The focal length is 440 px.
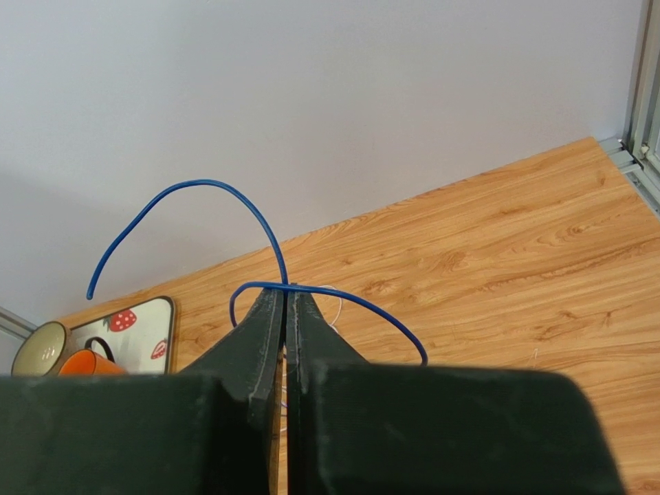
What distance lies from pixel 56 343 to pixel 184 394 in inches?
35.62

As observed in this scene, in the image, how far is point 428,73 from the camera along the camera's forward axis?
1.898ft

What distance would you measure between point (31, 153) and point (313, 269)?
0.459m

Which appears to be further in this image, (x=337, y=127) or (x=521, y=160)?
(x=521, y=160)

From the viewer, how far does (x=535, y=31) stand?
556 millimetres

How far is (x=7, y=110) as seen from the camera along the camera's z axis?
53.6 centimetres

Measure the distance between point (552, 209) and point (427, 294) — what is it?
20.8 cm

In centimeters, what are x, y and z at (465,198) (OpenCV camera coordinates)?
(20.6, -7.6, 71.0)

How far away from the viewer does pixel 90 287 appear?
0.795 meters

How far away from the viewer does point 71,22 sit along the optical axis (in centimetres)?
47.0

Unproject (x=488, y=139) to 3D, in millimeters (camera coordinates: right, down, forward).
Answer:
(230, -158, 676)

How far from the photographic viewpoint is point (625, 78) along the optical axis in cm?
62.3

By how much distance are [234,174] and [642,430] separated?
574mm

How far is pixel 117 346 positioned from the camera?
0.798m

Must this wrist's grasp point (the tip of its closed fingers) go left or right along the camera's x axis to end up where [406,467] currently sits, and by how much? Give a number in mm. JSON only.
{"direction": "right", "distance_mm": 22}

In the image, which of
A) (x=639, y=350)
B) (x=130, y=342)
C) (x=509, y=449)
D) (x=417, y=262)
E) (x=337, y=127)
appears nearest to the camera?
(x=509, y=449)

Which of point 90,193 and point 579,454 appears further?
point 90,193

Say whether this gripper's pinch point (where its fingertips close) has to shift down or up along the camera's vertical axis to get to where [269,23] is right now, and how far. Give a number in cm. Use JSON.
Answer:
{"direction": "up", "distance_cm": 27.5}

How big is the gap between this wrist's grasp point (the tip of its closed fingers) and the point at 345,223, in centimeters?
62.8

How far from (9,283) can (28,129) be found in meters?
0.404

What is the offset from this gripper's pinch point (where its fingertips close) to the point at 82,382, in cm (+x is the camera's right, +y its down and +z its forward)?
(-0.3, -0.6, -11.6)

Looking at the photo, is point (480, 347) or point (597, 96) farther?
point (597, 96)

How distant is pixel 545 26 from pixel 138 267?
73.8 cm

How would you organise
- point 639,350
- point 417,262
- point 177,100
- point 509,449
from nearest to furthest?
point 509,449 → point 639,350 → point 177,100 → point 417,262

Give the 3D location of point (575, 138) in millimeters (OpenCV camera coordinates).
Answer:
(361, -162, 695)

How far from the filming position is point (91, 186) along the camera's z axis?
649 millimetres

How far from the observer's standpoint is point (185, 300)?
0.806 m
